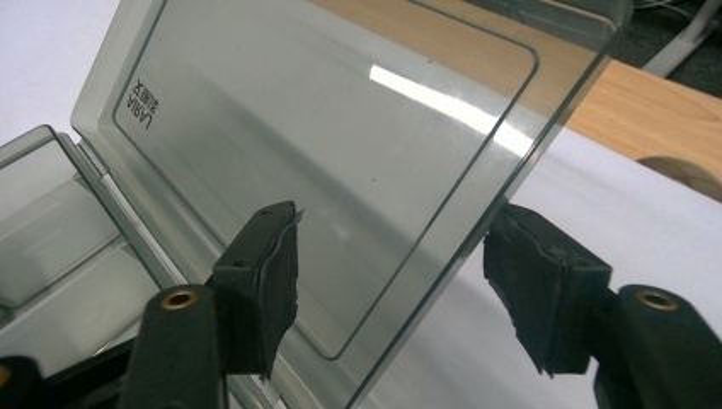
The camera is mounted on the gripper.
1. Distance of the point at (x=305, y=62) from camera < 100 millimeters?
No
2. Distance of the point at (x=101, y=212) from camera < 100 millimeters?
No
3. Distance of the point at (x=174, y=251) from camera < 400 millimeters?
Yes
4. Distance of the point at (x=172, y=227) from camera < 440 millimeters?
Yes
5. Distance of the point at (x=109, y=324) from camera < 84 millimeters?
No
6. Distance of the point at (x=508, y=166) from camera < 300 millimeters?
Yes
